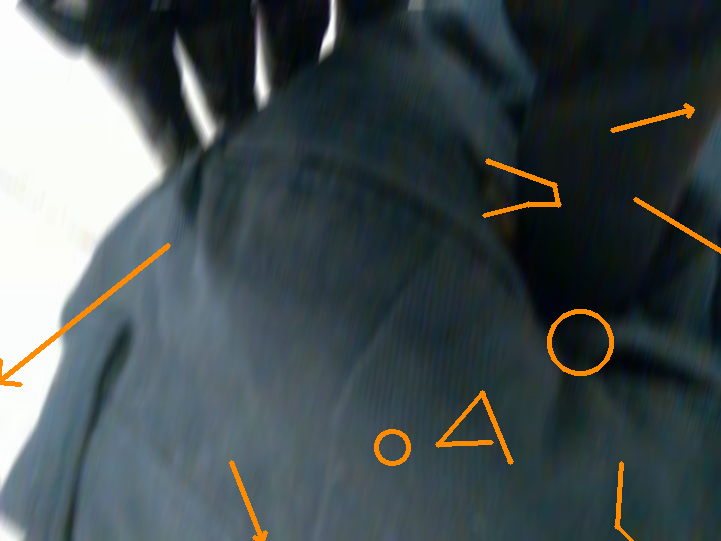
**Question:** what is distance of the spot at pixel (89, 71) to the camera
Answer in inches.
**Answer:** 16.0

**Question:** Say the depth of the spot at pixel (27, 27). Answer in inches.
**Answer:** 15.4

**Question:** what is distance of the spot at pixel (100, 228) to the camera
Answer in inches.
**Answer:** 16.9

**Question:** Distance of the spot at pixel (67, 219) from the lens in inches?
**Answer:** 16.7

